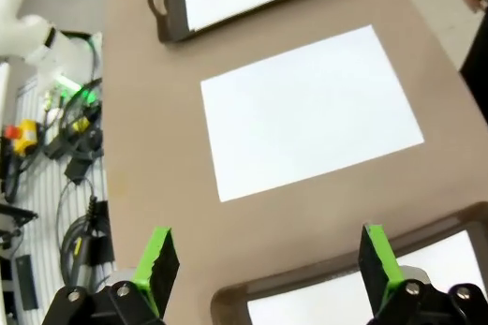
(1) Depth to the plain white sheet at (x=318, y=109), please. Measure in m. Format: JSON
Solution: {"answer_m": 0.426}
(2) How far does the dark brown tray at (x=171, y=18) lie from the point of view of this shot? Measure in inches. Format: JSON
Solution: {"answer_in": 22.3}
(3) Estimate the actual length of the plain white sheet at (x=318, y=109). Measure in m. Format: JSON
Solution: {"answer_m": 0.262}
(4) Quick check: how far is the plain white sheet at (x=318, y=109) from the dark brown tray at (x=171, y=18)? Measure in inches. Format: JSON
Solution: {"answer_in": 12.5}
